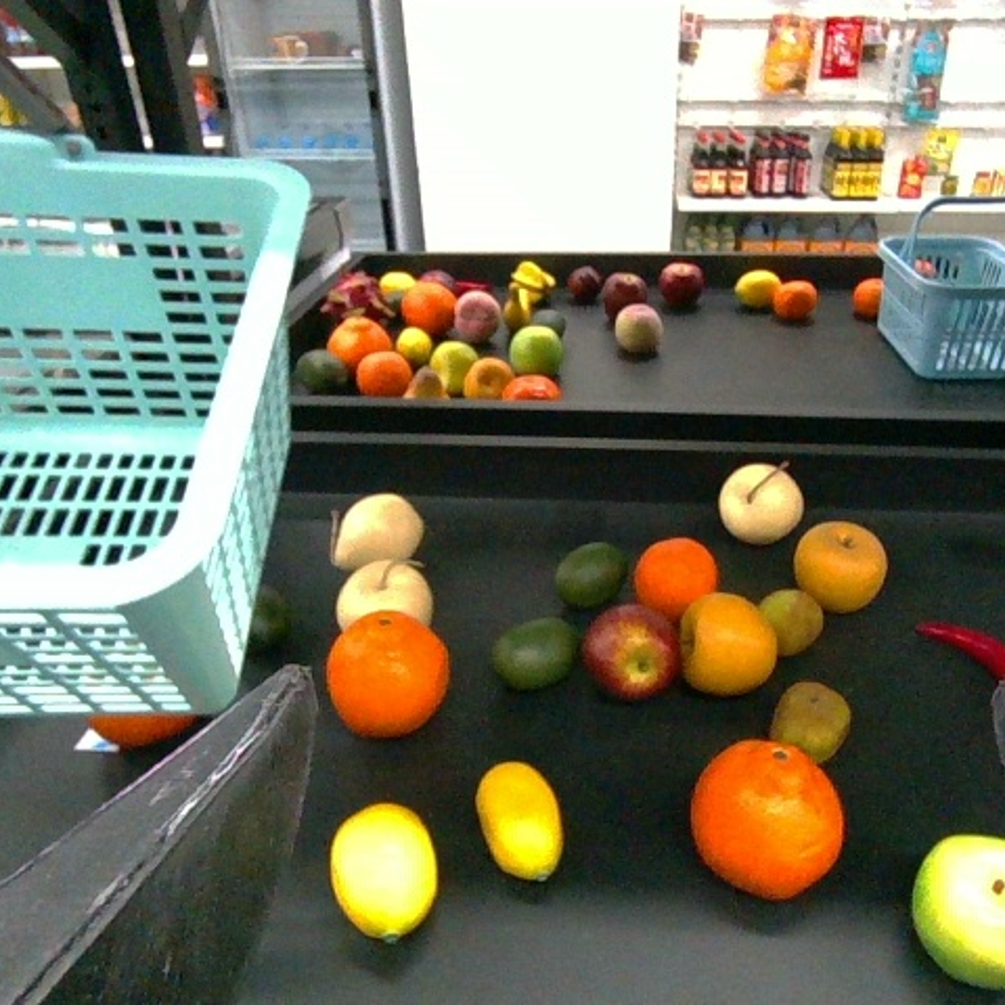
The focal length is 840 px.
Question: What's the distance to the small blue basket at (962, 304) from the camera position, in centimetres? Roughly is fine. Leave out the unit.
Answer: 134

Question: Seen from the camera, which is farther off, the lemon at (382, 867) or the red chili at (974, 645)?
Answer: red chili

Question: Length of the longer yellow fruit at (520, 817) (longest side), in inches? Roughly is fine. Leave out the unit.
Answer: 3

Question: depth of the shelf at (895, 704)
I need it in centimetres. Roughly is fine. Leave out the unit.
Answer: 71

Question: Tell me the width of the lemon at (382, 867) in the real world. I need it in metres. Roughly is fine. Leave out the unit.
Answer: 0.07

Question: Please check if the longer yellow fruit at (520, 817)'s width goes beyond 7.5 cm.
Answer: no

